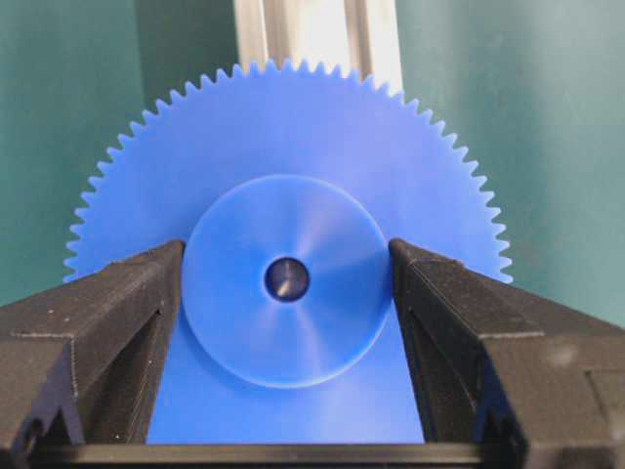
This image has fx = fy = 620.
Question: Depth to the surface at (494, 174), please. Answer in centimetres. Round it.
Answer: The depth is 22 centimetres.

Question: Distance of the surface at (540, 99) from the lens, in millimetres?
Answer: Maybe 214 millimetres.

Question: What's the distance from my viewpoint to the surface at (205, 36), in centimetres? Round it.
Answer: The surface at (205, 36) sits about 23 centimetres away.

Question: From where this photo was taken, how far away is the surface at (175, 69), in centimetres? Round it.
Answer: 23 centimetres from the camera.

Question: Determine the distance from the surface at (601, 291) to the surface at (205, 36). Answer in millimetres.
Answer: About 167 millimetres, straight-line.

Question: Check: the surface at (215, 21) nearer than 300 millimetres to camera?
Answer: Yes

